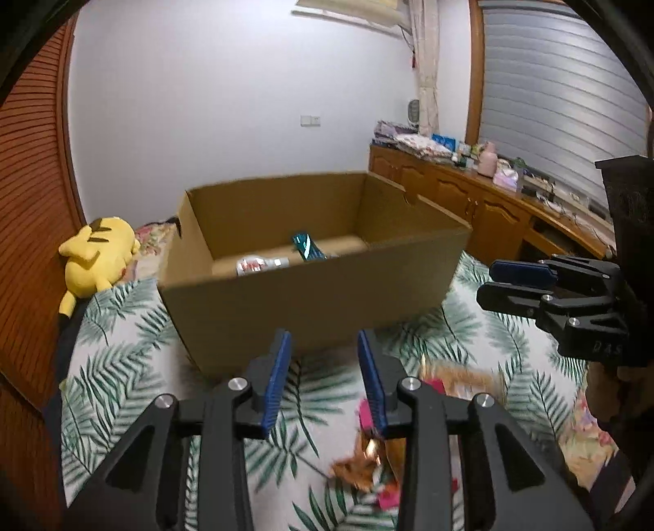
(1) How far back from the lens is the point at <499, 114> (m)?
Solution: I'd say 1.240 m.
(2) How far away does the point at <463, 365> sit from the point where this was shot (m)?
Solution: It's roughly 0.240 m from the lens.
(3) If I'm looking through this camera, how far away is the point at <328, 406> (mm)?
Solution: 204 mm.
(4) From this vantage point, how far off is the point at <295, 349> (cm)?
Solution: 23.0 cm or so.
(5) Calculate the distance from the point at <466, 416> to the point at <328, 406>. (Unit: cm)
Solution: Just about 16.4 cm.
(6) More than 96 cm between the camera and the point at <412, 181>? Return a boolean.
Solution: True
